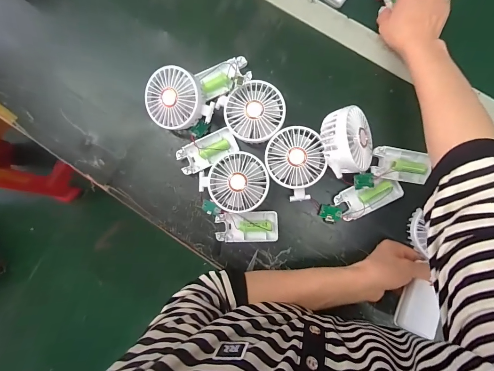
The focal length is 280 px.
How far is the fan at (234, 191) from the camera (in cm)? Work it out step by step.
Edge pixels: (238, 151), (238, 242)
Physical size ≈ 13.5 cm
Size in pixels = 242 - 151 = 91 px
Depth = focal length × physical size / size in pixels = 280 × 13.5 / 91 = 41.5 cm
